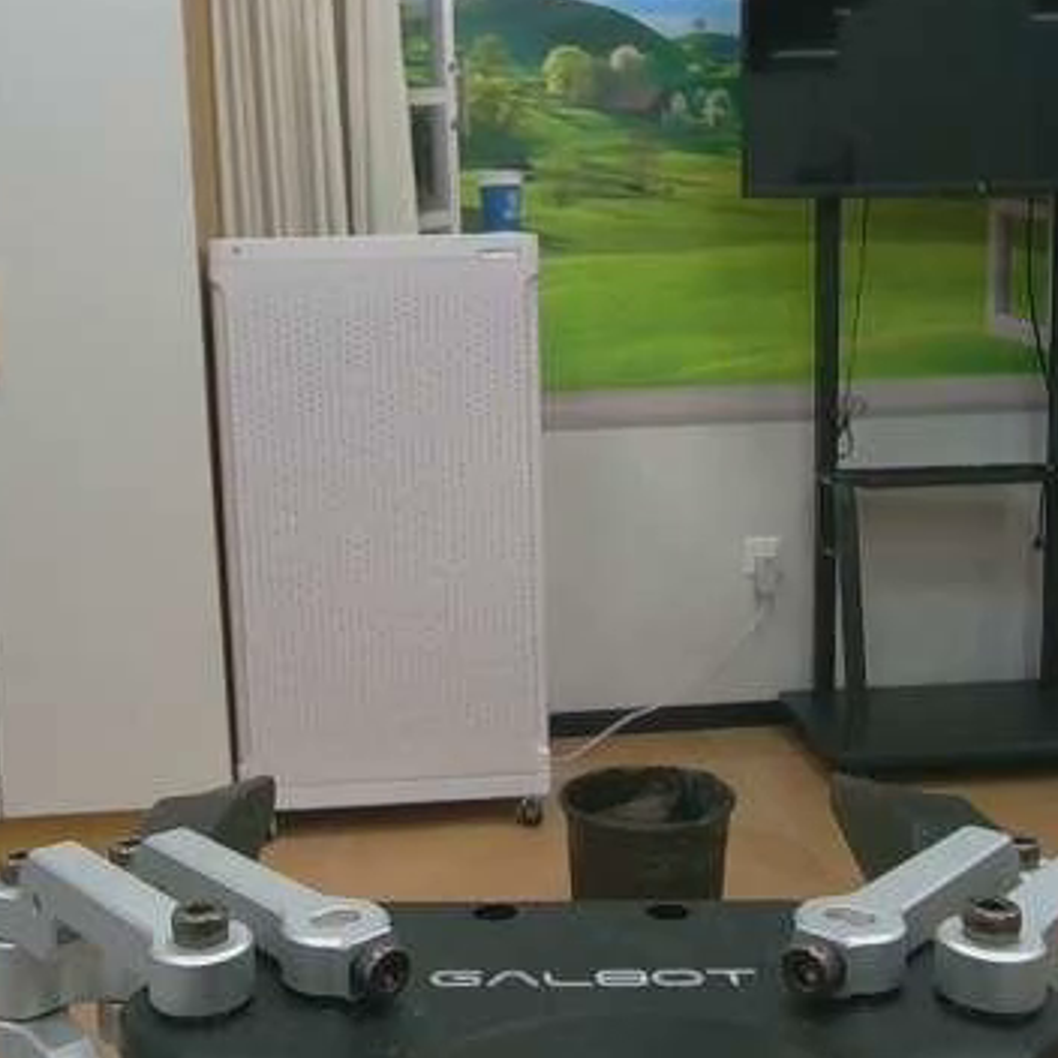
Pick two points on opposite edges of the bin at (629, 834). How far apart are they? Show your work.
True size ≈ 19.6 cm
Edges: (569, 834), (725, 834)
Size in the image = 725 - 569 = 156 px
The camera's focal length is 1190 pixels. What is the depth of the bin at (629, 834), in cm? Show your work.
Depth = focal length * true size / size in the image = 1190 * 19.6 / 156 = 149.5 cm
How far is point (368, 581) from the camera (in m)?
2.060
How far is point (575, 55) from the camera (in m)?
2.442
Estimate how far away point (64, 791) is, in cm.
205.3
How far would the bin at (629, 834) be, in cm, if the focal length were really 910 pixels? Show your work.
Depth = focal length * true size / size in the image = 910 * 19.6 / 156 = 114.3 cm
